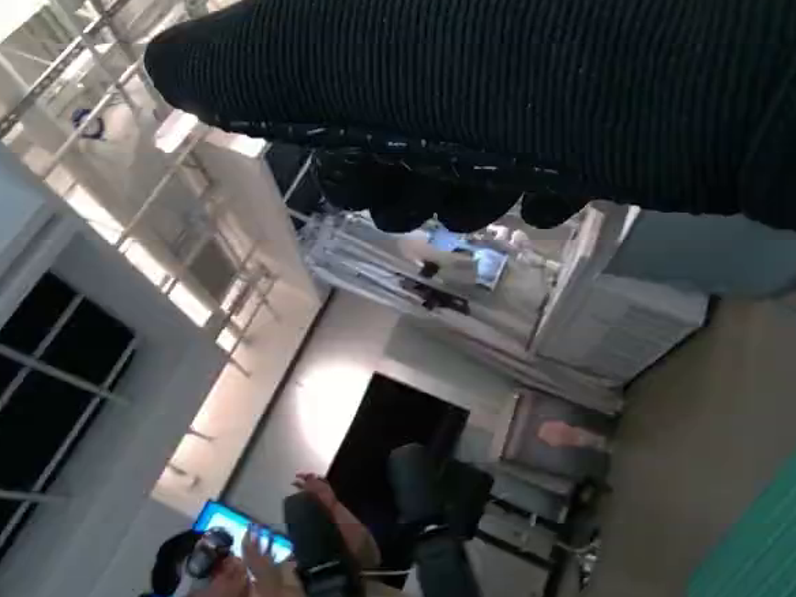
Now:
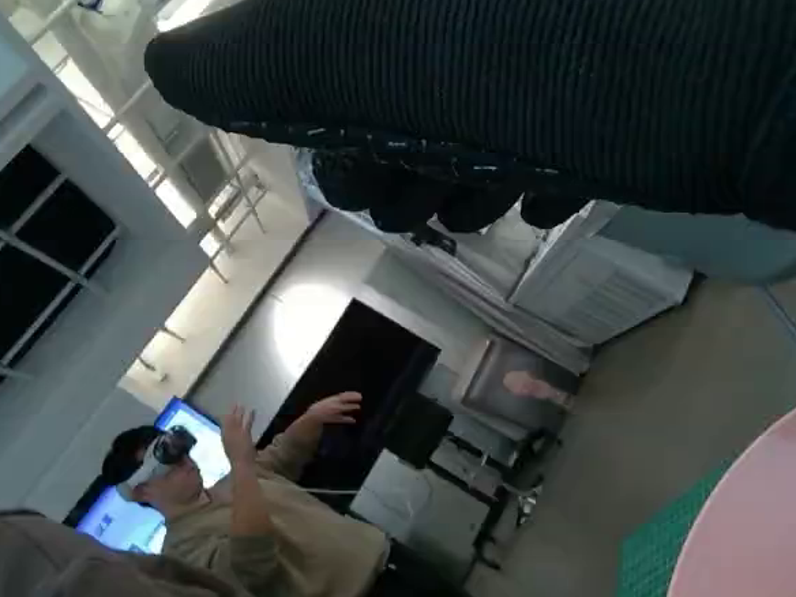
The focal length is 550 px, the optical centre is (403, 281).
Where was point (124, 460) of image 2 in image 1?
[168, 571]
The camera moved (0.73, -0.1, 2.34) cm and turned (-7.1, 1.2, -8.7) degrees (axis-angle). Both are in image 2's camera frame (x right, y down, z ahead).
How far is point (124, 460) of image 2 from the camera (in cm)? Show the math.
In image 1: (168, 571)
Lens distortion: small
Without the rotation = (168, 571) rotated by (7.1, -1.2, 8.7) degrees = (132, 454)
Parallax in x = 132 - 124 = 8 px, too small to triangulate
Depth by eye: about 121.9 cm
